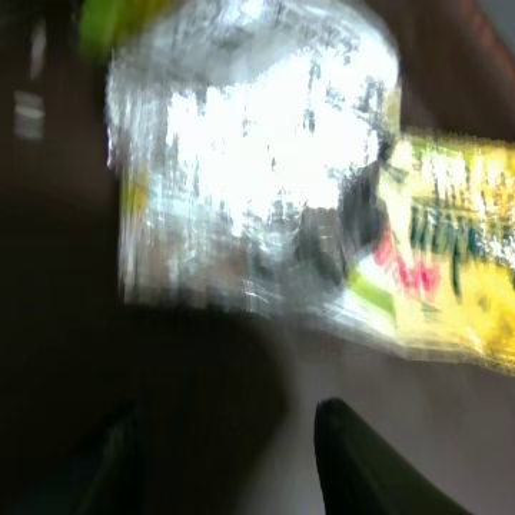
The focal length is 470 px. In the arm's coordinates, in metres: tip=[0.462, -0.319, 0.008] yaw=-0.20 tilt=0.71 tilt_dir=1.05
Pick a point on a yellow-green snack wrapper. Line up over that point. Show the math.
Yellow-green snack wrapper: at (491, 279)
Going straight down, the gripper lands at: (218, 417)
Offset right in the image ≈ 0.068 m
Offset up in the image ≈ 0.033 m
Image right, in the arm's axes = (cos(yaw), sin(yaw)) = (cos(-0.20), sin(-0.20)) = (0.980, -0.199)
Image up, in the arm's axes = (-sin(yaw), cos(yaw)) = (0.199, 0.980)
Move = offset right · image right + offset up · image up = 0.068 · (0.980, -0.199) + 0.033 · (0.199, 0.980) = (0.073, 0.019) m
New position = tip + move = (0.462, -0.319) + (0.073, 0.019) = (0.535, -0.300) m
Length of the move = √(0.073² + 0.019²) = 0.075 m
Lined up already (within 0.02 m)? 0.075 ≥ 0.02, so no
